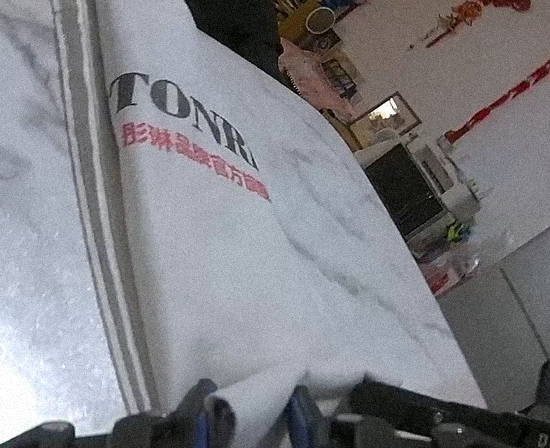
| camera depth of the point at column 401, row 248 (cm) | 59 |
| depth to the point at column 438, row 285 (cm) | 212 |
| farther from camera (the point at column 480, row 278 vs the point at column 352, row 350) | point at column 480, row 278 |
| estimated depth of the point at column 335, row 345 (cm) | 28 |
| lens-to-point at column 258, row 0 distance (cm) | 94 |
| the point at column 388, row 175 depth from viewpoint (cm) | 238 |
